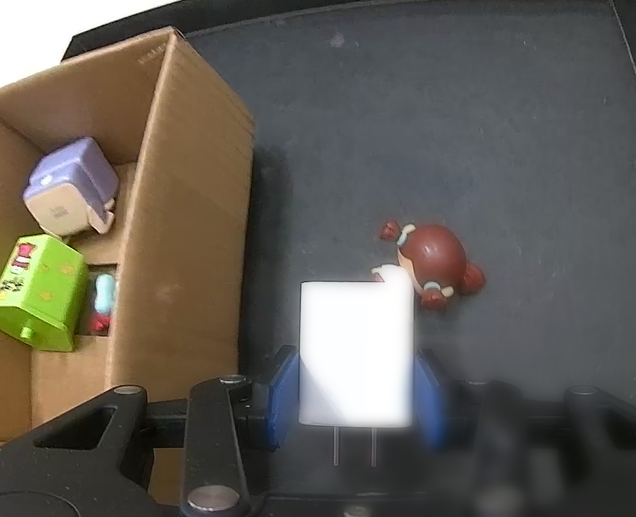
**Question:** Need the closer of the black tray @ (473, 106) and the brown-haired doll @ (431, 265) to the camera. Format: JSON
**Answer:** {"value": "brown-haired doll"}

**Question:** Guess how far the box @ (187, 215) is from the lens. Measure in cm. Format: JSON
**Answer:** {"value_cm": 18.9}

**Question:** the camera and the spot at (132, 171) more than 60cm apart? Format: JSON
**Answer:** {"value": false}

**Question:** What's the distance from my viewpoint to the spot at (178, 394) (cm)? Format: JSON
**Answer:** {"value_cm": 17.3}

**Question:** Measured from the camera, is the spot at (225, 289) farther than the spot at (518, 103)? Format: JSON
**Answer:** {"value": false}

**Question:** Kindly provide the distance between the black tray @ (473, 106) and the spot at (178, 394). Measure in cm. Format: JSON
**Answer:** {"value_cm": 20.9}

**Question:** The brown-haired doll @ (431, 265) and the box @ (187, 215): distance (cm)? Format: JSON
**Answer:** {"value_cm": 10.4}

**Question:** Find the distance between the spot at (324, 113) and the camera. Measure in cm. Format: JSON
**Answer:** {"value_cm": 27.5}

